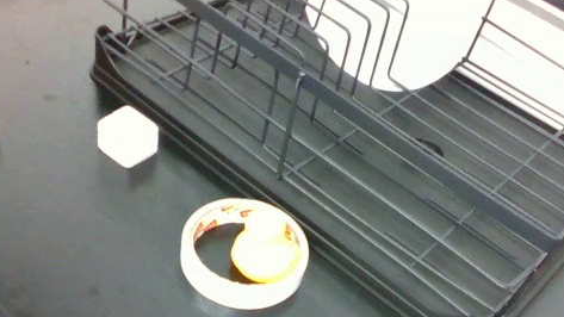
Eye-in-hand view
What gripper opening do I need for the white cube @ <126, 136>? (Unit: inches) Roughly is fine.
~2in
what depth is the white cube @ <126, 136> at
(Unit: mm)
~570mm
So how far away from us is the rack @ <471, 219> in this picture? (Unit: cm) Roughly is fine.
~63cm
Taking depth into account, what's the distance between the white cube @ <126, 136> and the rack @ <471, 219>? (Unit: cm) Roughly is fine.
~30cm
